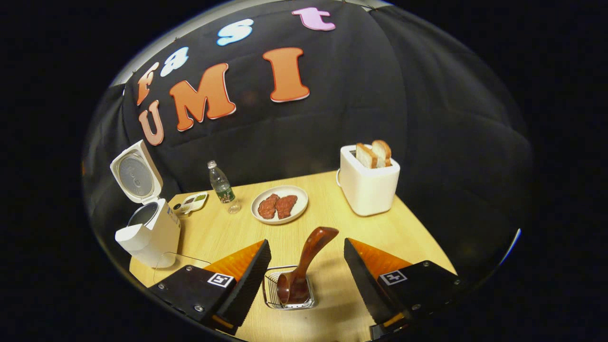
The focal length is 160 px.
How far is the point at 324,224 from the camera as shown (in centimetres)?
40.1

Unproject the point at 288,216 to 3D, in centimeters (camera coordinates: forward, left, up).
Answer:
(43.6, 5.3, -14.7)

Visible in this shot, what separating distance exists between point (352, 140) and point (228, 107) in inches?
22.52

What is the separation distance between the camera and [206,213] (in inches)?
20.22

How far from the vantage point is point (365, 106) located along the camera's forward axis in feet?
1.85

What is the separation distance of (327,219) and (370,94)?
0.59m

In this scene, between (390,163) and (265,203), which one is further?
(265,203)

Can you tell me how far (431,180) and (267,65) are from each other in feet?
2.91

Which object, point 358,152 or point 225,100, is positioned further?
point 225,100

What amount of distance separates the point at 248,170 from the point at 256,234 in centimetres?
38.8

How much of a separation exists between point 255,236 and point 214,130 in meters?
0.54

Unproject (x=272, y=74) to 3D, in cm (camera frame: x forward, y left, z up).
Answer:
(47.2, 13.1, 44.6)

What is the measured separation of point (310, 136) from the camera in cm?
62.8

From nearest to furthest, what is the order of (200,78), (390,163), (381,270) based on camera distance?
(381,270)
(390,163)
(200,78)

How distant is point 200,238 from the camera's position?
1.238 feet

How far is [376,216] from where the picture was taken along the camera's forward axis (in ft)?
1.27

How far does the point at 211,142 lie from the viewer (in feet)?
1.96

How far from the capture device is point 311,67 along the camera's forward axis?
1.524 ft

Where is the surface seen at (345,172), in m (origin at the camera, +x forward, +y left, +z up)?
(0.462, -0.124, 0.005)

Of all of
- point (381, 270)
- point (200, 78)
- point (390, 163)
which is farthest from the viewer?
point (200, 78)

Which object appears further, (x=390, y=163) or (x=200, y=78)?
(x=200, y=78)

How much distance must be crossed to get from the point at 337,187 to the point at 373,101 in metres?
0.46

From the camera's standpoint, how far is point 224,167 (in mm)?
668
